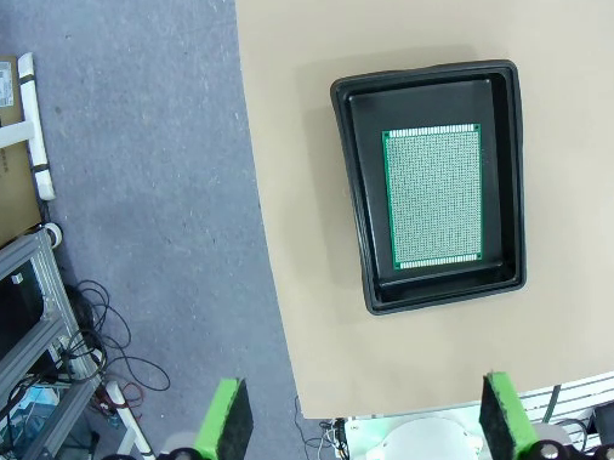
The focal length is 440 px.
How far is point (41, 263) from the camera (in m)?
1.104
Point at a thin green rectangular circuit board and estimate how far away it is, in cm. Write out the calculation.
Position in the image: (435, 197)
Endpoints: (388, 200), (480, 192)
Size in the image = √((480 - 388)² + (200 - 192)²) = 92 px
Actual size ≈ 7.8 cm
Distance from the camera = focal length × actual size / size in the image = 440 × 7.8 / 92 = 37.3 cm
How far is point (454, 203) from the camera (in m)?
0.359
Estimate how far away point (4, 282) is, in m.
0.953
